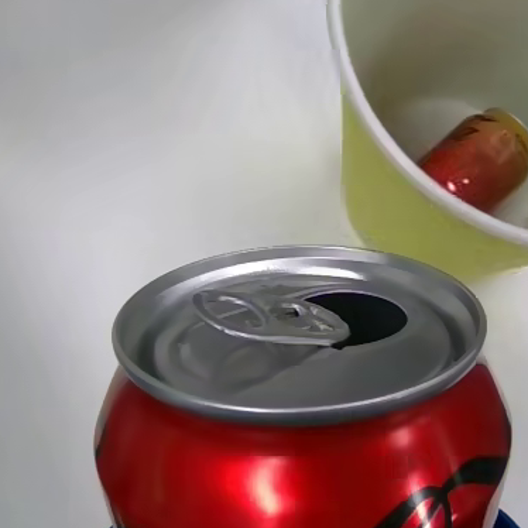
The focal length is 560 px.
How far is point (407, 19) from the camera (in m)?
0.336
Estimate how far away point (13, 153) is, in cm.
44.1
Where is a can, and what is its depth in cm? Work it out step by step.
Location: (487, 158)
Edges: (455, 129), (515, 188)
Size in pixels = sqrt((515 - 455)^2 + (188 - 129)^2) = 84 px
True size: about 6.3 cm
Depth = focal length * true size / size in pixels = 560 * 6.3 / 84 = 42.0 cm
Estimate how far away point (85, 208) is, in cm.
43.9
